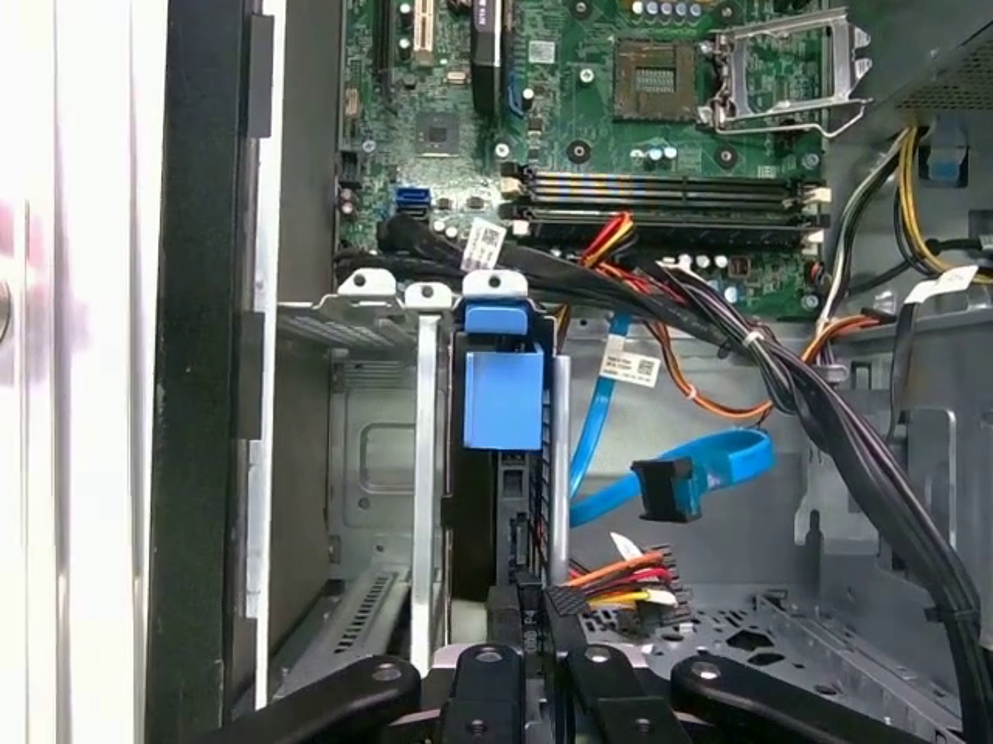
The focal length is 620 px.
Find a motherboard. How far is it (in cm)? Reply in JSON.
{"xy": [539, 117], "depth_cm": 31.1}
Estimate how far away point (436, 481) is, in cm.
17.1
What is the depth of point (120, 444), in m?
0.324
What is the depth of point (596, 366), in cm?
32.1
